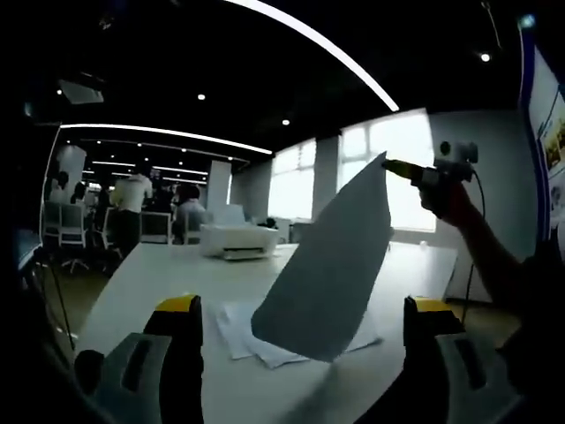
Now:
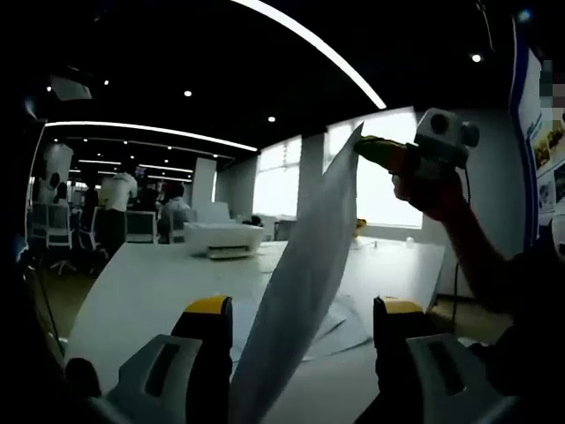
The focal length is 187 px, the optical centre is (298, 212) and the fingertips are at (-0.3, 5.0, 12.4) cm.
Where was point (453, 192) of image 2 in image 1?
[463, 201]
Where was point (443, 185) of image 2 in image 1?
[455, 195]
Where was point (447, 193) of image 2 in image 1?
[458, 202]
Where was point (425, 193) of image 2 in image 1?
[442, 203]
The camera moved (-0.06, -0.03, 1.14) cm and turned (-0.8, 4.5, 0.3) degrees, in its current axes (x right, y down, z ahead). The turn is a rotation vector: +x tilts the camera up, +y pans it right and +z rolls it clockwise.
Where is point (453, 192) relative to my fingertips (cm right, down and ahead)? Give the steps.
Same point in image 1: (463, 201)
Lens distortion: too large to triangulate
Depth ~ 19.1 cm
Right of the camera ~ 21.4 cm
Down from the camera ~ -2.9 cm
From the fingertips = (right, down, depth) - fingertips = (21.4, -2.9, 19.1) - (-0.3, 5.0, 12.4) = (21.7, -7.9, 6.7) cm
Between the fingers? no
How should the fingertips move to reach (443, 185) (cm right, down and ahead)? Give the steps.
Same point in image 1: (455, 195)
Lens distortion: too large to triangulate
Depth ~ 19.1 cm
Right of the camera ~ 19.2 cm
Down from the camera ~ -3.7 cm
From the fingertips = (right, down, depth) - fingertips = (19.2, -3.7, 19.1) - (-0.3, 5.0, 12.4) = (19.5, -8.7, 6.7) cm
Between the fingers? no
